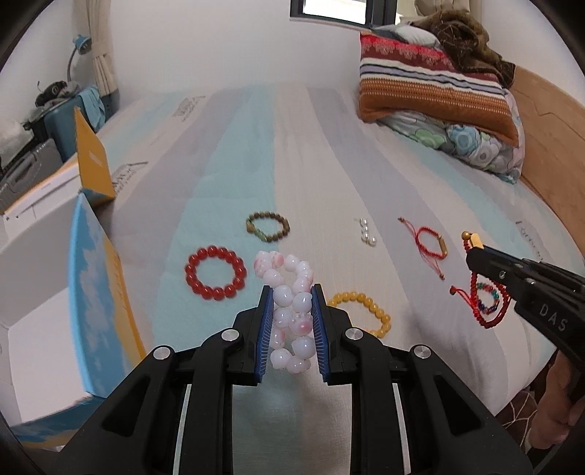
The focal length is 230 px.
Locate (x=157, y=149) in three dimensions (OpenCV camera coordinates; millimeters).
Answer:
(-376, -258, 519)

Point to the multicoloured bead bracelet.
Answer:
(488, 303)

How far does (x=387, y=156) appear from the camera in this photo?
547 millimetres

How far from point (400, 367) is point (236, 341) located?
5.9cm

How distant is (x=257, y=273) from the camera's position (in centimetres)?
13.2

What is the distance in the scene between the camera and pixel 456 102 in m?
0.505

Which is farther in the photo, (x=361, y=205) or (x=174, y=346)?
(x=361, y=205)

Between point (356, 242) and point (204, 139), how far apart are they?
50.7 cm

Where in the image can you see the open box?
(55, 291)

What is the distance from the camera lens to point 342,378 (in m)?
0.062

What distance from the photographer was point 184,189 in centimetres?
37.6

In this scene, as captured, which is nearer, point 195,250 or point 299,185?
point 195,250

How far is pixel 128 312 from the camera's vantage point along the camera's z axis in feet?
0.642

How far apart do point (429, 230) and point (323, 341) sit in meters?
0.341

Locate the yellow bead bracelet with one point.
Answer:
[366, 311]

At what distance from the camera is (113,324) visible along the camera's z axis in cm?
14.2

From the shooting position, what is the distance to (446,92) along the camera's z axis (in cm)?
51.4

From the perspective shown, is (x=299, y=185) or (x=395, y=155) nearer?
(x=299, y=185)

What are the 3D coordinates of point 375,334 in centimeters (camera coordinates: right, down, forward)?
(9.1, 10.1, 21.4)

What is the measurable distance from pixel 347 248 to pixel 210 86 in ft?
3.663
